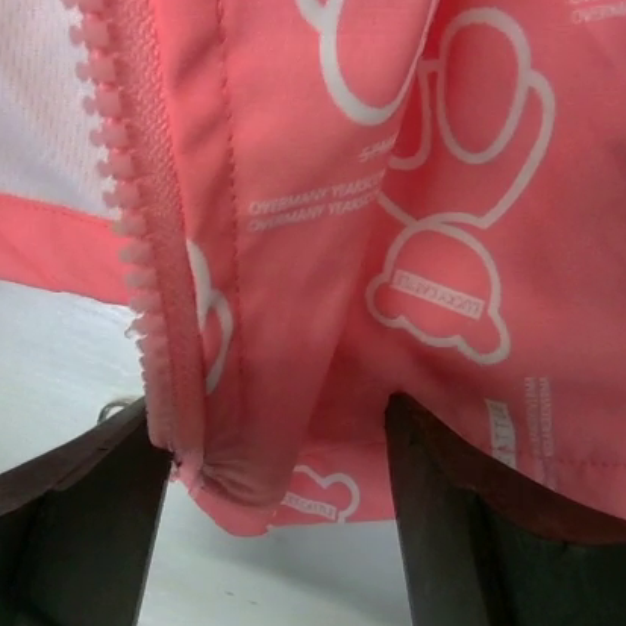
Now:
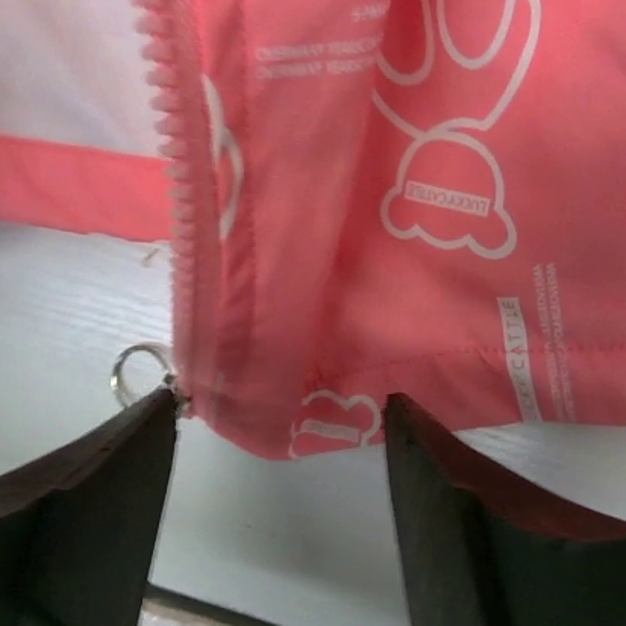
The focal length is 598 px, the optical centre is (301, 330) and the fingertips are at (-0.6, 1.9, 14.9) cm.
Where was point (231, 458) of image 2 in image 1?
[209, 533]
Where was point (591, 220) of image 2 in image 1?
[593, 337]
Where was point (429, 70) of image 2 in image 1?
[425, 157]
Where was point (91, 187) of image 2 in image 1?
[61, 249]
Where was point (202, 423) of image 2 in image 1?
[184, 490]
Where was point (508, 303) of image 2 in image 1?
[497, 406]
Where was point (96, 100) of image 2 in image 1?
[65, 157]
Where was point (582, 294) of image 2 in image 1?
[576, 410]
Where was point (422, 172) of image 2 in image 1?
[412, 262]
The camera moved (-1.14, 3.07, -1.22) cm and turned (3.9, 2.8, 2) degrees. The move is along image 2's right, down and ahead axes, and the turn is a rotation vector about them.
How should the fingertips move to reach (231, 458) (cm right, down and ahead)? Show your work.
Same point in image 1: (209, 533)
Lens distortion: small
Corrected for the turn = (209, 533) rotated by (-3.9, -2.8, -2) degrees = (184, 585)
Disparity in y = 585 - 458 = 127 px
Pixels from centre = 585 - 330 = 255 px
Depth = (focal length × move down - pixels from centre × move ahead) / disparity = (598 × 3.07 - 255 × (-1.22)) / 127 = (1835.86 - (-311.1)) / 127 = 2146.96 / 127 = 16.9 cm
Right of the camera = (x - centre x) × depth / focal length = (231 - 301) × 16.9 / 598 = -2.0 cm
Down from the camera = (y - centre y) × depth / focal length = (458 - 330) × 16.9 / 598 = 3.6 cm
Offset = (right, down, depth) - fingertips = (-2.0, 3.6, 16.9) - (-0.6, 1.9, 14.9) = (-1.4, 1.7, 2.0) cm
Between the fingers? no
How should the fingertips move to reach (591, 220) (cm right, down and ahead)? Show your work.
Same point in image 1: (593, 337)
Lens distortion: small
Corrected for the turn = (593, 337) rotated by (-3.9, -2.8, -2) degrees = (559, 368)
Disparity in y = 368 - 220 = 148 px
Pixels from centre = 368 - 330 = 38 px
Depth = (focal length × move down - pixels from centre × move ahead) / disparity = (598 × 3.07 - 38 × (-1.22)) / 148 = (1835.86 - (-46.36)) / 148 = 1882.22 / 148 = 12.7 cm
Right of the camera = (x - centre x) × depth / focal length = (591 - 301) × 12.7 / 598 = 6.2 cm
Down from the camera = (y - centre y) × depth / focal length = (220 - 330) × 12.7 / 598 = -2.3 cm
Offset = (right, down, depth) - fingertips = (6.2, -2.3, 12.7) - (-0.6, 1.9, 14.9) = (6.8, -4.2, -2.2) cm
Between the fingers? no
